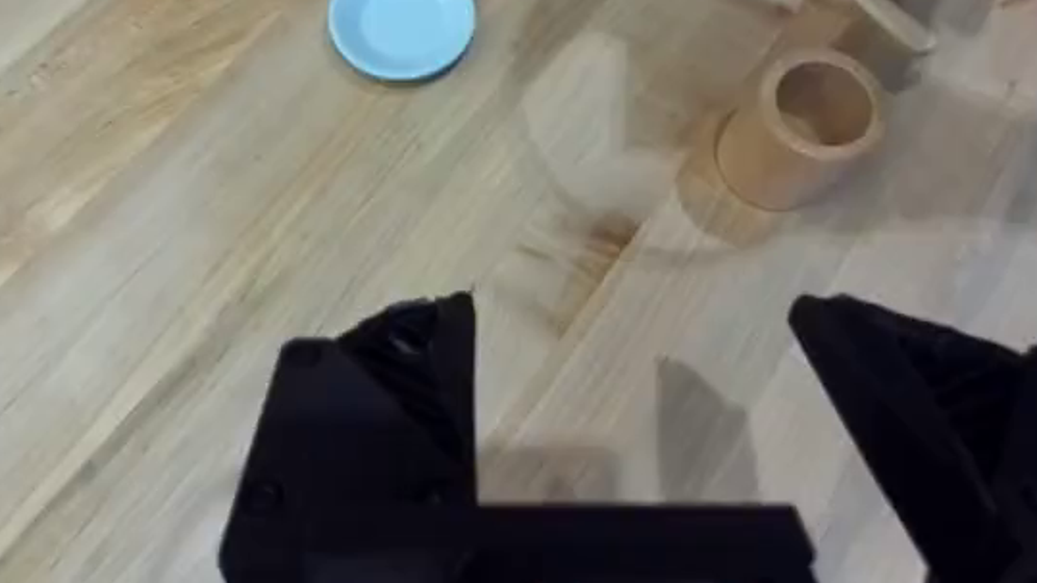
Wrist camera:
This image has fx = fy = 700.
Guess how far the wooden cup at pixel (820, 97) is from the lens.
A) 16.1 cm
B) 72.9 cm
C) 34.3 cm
C)
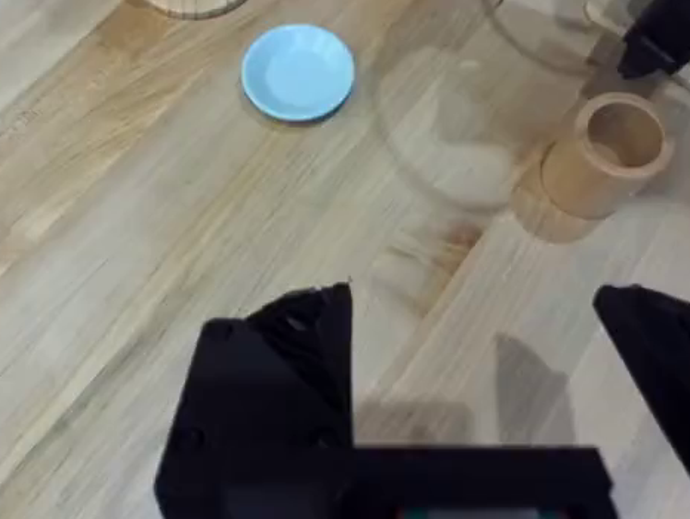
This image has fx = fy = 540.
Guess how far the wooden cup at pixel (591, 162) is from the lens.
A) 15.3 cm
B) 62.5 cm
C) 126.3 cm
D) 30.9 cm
D)
